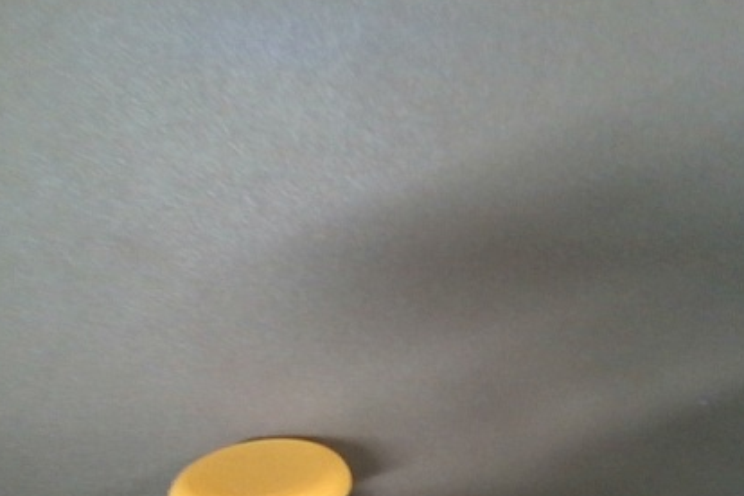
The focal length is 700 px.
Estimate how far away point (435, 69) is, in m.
0.145
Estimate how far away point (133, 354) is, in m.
0.170
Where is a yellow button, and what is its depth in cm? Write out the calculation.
Position in the image: (254, 493)
Edge pixels: (169, 494), (347, 494)
Size in the image = 347 - 169 = 178 px
Real size ≈ 3.8 cm
Distance from the camera = focal length * real size / size in the image = 700 * 3.8 / 178 = 14.9 cm
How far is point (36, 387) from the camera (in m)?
0.176
